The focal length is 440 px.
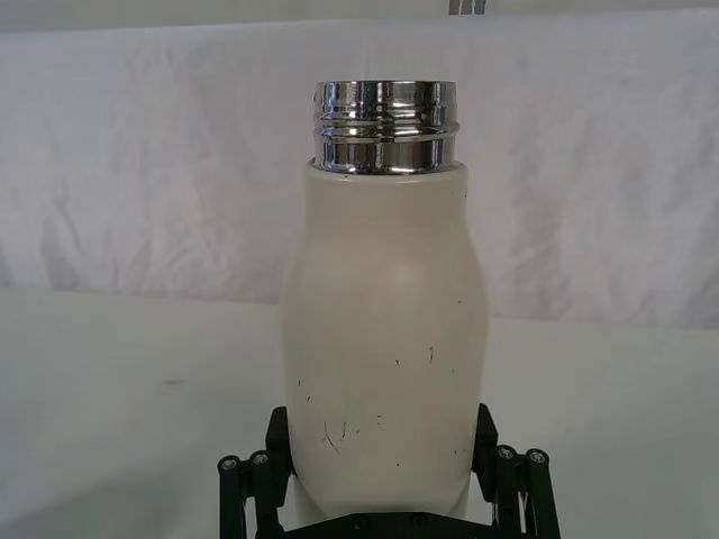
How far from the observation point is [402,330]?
117mm

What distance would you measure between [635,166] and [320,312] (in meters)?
0.464

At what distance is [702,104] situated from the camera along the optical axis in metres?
0.432

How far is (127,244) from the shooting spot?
0.569 m

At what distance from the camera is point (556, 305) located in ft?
1.700

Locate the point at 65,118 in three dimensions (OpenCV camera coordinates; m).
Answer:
(-0.357, -0.189, 0.524)

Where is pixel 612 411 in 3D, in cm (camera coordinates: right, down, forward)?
(18.7, 10.2, 33.0)

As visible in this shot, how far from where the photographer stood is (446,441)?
0.136m

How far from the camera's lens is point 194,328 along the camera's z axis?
0.462 metres

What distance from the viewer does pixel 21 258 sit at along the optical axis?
0.597 meters

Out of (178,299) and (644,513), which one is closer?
(644,513)

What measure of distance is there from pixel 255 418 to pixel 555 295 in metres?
0.366

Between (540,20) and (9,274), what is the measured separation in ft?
2.396

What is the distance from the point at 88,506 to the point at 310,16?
662 mm

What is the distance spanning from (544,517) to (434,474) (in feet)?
0.111

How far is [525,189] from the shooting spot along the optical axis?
1.569 feet

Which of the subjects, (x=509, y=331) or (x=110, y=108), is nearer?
(x=509, y=331)

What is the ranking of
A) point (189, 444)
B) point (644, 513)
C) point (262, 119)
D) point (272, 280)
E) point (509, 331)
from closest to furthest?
point (644, 513), point (189, 444), point (509, 331), point (262, 119), point (272, 280)

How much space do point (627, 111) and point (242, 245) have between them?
0.447 m

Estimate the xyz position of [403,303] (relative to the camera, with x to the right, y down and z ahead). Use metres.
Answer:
(0.010, 0.007, 0.116)

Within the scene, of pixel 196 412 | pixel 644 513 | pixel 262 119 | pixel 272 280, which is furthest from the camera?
pixel 272 280

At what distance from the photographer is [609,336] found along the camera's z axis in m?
0.438

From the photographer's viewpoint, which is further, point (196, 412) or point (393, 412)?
point (196, 412)
